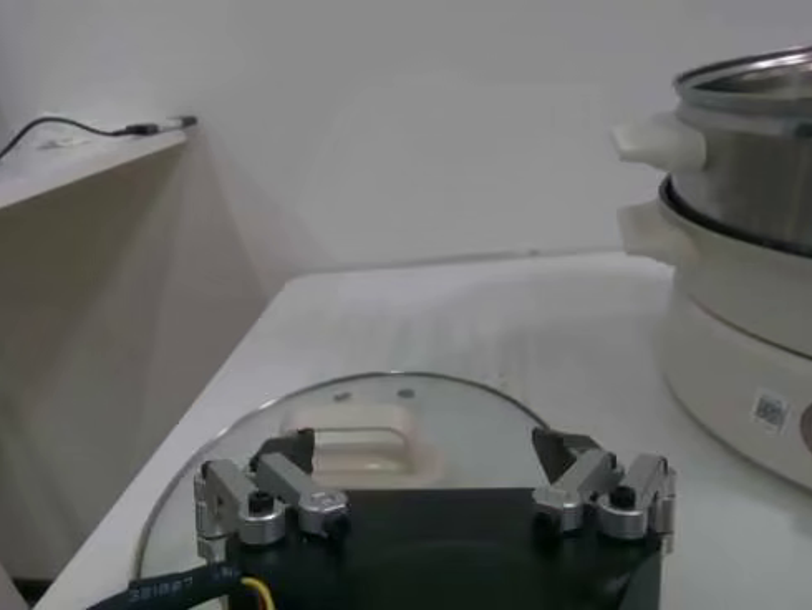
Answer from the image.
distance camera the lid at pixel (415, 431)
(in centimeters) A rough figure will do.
Its depth is about 33cm.
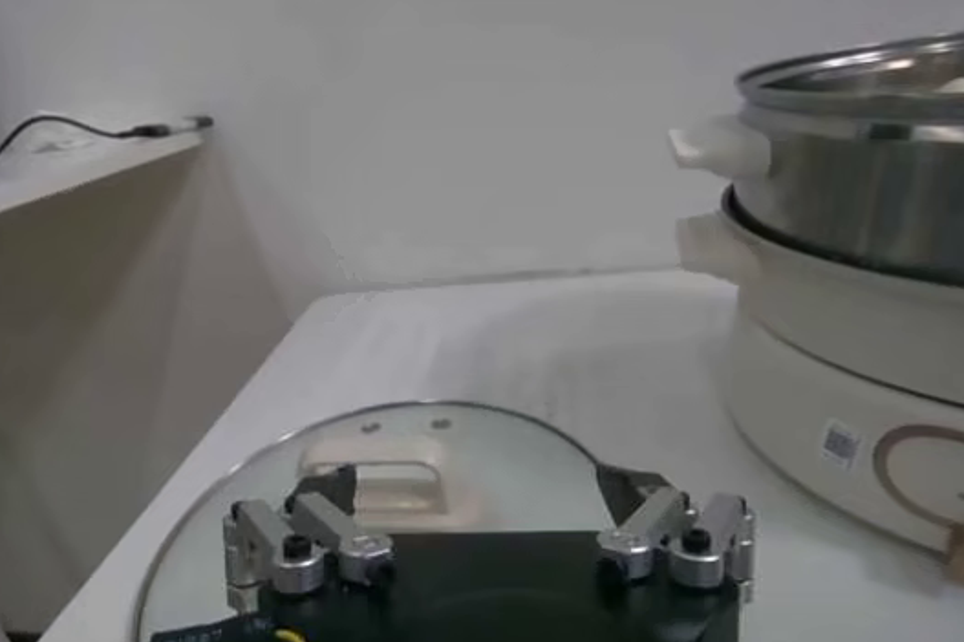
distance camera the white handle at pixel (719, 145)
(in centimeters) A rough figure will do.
Its depth is about 31cm.
